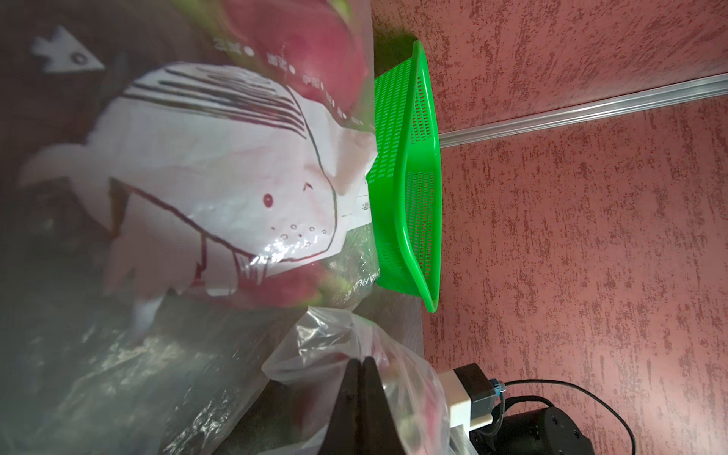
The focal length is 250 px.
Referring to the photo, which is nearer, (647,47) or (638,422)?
(647,47)

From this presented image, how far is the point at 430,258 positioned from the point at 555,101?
0.536 metres

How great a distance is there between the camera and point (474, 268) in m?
0.775

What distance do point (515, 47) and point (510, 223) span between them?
44.4 cm

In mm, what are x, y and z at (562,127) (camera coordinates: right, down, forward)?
(560, -257, 709)

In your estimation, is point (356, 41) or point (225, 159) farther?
point (356, 41)

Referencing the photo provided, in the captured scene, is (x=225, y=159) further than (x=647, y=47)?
No

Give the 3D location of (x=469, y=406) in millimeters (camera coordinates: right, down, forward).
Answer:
(92, 143, 215)

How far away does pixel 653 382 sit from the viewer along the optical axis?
608 mm

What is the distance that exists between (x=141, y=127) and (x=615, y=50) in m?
0.720

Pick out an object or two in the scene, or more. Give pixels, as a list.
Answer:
- green mesh basket (423, 165)

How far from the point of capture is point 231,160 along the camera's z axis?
0.282ft

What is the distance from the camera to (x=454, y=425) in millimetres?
219

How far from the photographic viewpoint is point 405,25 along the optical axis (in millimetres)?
393

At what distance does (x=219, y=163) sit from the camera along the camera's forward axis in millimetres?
83

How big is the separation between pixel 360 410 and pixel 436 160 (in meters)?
0.570

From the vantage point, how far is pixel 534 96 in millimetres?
610

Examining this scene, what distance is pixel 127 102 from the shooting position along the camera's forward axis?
0.229ft
